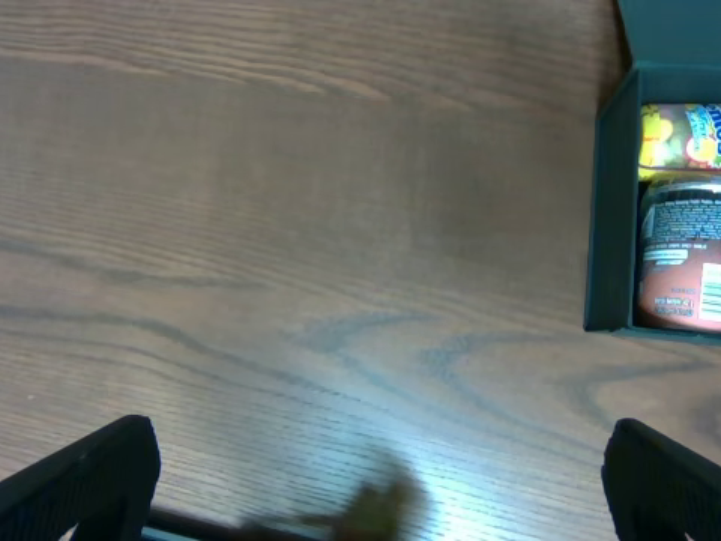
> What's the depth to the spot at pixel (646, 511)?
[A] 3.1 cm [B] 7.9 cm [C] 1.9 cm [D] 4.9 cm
[B] 7.9 cm
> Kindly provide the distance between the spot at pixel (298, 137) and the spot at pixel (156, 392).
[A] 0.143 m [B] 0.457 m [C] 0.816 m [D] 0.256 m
[D] 0.256 m
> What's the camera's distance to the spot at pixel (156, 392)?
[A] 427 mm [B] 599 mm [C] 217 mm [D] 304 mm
[A] 427 mm
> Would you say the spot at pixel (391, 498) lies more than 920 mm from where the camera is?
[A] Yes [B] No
[B] No
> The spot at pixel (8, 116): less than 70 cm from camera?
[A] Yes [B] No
[A] Yes
